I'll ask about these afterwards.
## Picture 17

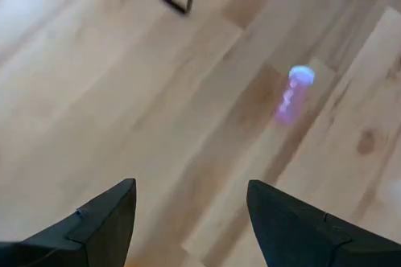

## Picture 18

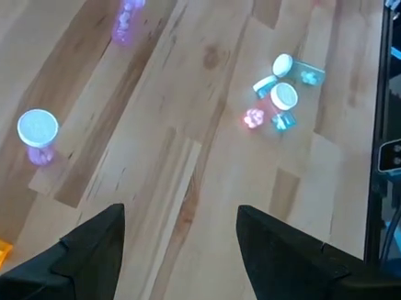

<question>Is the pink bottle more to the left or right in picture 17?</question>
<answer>Right.</answer>
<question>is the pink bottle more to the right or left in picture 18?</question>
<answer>Left.</answer>
